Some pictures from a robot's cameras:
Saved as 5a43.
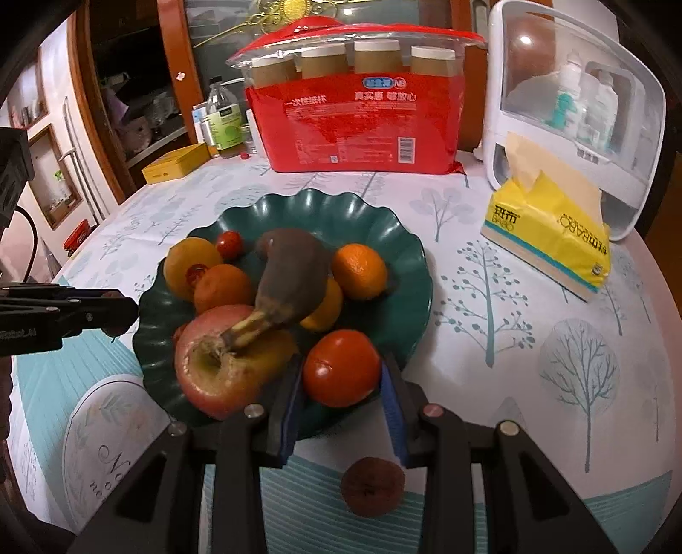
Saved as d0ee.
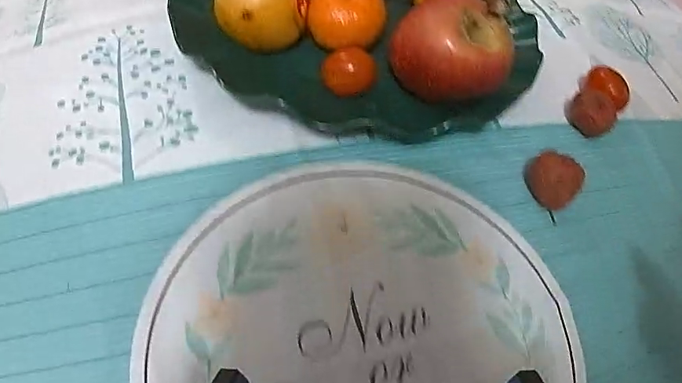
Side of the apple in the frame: right.
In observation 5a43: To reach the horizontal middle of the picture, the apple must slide right.
